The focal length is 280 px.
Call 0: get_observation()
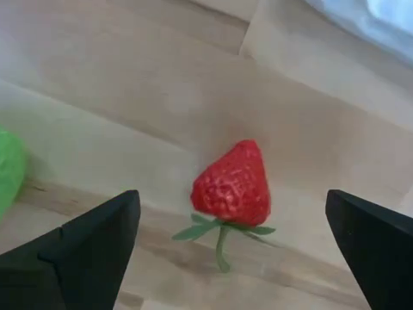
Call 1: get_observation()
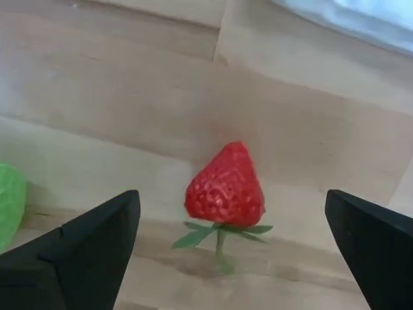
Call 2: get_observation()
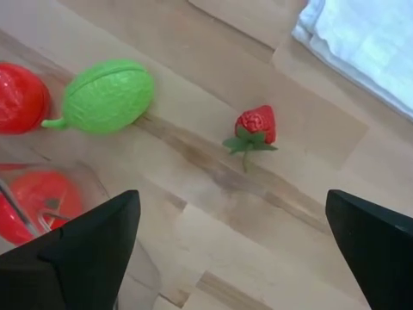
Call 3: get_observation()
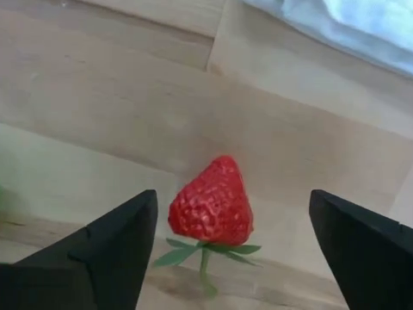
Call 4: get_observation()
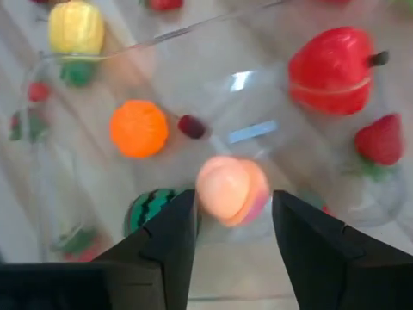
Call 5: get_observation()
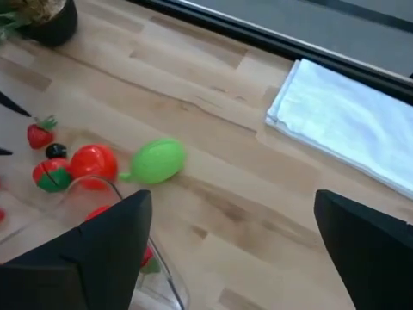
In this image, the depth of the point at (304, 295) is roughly 30.3 centimetres.
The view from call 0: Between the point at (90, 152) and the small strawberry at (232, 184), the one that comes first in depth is the small strawberry at (232, 184).
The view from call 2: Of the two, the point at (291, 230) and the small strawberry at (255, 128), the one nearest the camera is the small strawberry at (255, 128).
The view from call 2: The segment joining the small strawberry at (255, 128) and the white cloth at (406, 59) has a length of 13.1 centimetres.
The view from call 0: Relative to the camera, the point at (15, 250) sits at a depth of 6.2 centimetres.
